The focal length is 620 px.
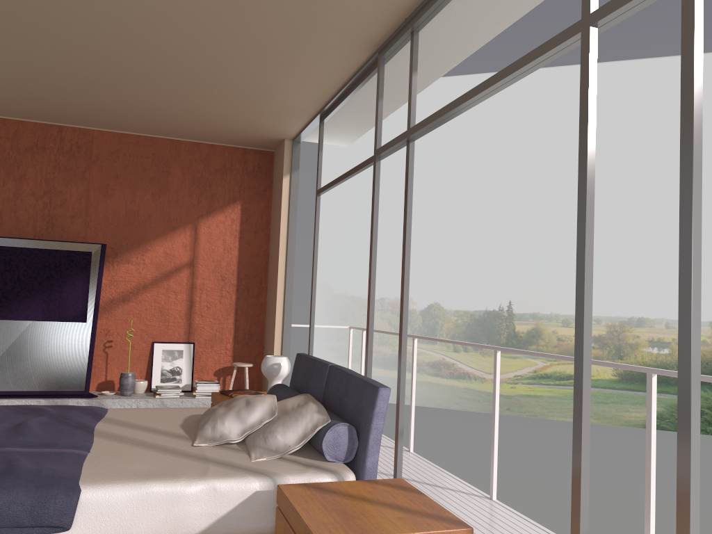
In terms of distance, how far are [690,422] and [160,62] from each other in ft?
14.6

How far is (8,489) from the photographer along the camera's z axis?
2.31 m

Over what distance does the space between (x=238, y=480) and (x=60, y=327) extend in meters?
4.40

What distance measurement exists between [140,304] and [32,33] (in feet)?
10.7

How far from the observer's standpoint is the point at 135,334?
22.5ft

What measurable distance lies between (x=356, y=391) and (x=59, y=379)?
4.25m

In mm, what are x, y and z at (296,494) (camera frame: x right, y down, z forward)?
(-234, 894, 2428)

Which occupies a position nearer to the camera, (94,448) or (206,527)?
(206,527)

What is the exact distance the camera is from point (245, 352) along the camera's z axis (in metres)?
7.25

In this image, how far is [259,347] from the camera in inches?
287

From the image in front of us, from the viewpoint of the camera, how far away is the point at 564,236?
72.0 feet

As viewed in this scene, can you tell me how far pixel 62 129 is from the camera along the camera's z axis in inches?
265

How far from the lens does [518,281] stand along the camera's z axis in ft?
73.5

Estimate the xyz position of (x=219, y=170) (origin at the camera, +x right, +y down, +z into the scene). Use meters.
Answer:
(-1.61, -1.14, 7.25)

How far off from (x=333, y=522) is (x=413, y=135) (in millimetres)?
2410

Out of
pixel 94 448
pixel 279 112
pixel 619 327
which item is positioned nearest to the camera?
pixel 94 448

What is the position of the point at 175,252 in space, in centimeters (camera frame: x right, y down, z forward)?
(-206, -16, 705)

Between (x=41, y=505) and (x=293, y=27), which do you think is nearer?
(x=41, y=505)

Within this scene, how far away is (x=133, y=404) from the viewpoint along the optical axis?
628 centimetres

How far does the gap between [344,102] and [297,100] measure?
19.6 inches

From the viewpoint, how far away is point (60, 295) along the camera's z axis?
6.25m

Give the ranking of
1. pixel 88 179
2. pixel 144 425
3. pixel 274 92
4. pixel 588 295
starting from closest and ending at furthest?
pixel 588 295
pixel 144 425
pixel 274 92
pixel 88 179

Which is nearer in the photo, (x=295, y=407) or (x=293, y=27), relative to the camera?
(x=295, y=407)
